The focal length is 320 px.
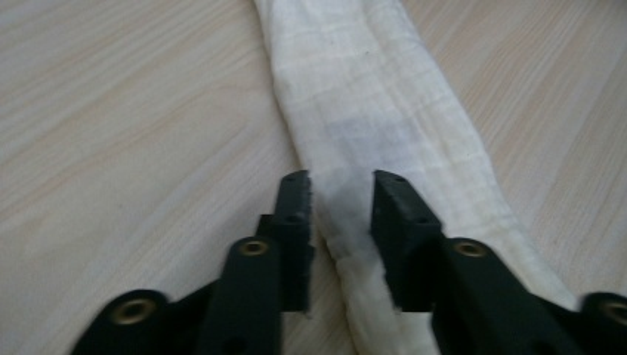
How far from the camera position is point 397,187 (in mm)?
89

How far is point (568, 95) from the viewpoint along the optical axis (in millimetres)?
167

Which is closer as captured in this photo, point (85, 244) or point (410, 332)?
point (410, 332)

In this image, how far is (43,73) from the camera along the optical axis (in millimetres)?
148

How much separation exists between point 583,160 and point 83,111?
0.764 ft

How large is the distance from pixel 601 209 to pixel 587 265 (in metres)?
0.029

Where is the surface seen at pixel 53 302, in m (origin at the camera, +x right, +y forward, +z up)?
(-0.090, 0.111, -0.044)

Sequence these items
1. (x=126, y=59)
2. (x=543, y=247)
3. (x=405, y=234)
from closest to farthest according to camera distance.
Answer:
(x=405, y=234) < (x=543, y=247) < (x=126, y=59)

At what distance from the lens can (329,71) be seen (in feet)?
0.505

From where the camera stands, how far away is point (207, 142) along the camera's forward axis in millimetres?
140

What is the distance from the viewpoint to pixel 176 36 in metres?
0.163

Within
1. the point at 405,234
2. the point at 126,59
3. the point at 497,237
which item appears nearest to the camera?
the point at 405,234

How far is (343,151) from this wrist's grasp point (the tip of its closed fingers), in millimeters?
23

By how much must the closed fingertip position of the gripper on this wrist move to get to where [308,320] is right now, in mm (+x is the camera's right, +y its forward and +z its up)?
(-12, 3, -45)

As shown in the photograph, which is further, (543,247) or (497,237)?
(543,247)

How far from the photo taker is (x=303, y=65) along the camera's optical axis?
0.153 metres

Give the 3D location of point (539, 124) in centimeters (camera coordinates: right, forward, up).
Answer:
(11.3, 15.8, 2.6)

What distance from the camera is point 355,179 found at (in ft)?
0.394

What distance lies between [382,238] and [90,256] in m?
0.106

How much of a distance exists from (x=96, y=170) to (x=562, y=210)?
200 mm

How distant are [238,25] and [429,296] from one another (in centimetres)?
15.8

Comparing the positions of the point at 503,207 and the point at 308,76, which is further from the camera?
the point at 308,76

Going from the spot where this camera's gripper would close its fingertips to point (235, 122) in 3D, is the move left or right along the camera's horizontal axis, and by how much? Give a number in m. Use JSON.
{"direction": "left", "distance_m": 0.045}

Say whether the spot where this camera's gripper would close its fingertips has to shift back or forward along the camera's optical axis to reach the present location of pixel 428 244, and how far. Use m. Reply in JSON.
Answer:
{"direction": "back", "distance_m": 0.039}

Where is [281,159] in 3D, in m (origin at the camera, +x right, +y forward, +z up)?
(-0.013, 0.140, 0.008)

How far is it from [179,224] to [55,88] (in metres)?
0.091

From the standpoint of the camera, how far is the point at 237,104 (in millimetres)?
149
